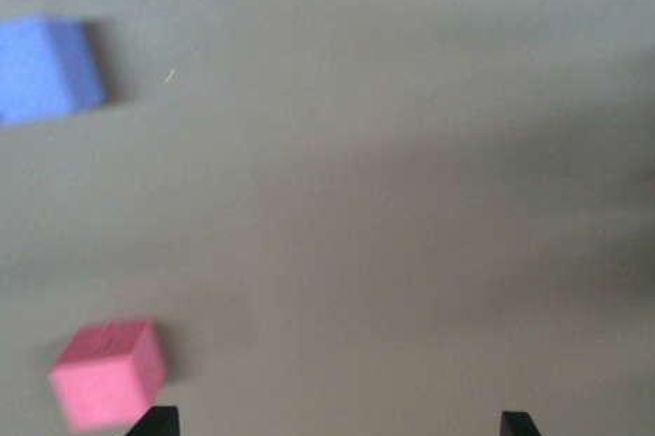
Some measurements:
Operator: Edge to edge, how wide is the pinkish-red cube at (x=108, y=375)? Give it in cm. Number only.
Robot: 9.2
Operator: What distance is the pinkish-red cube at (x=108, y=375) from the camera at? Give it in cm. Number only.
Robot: 41.8
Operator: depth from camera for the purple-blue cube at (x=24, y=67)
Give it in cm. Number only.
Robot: 33.4
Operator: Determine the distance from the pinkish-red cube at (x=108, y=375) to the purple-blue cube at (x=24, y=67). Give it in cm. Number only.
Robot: 22.8
